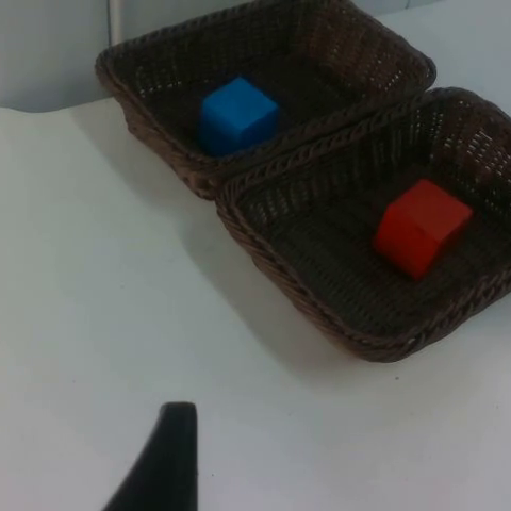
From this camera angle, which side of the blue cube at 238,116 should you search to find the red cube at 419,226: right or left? right
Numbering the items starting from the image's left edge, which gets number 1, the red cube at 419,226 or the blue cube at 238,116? the blue cube
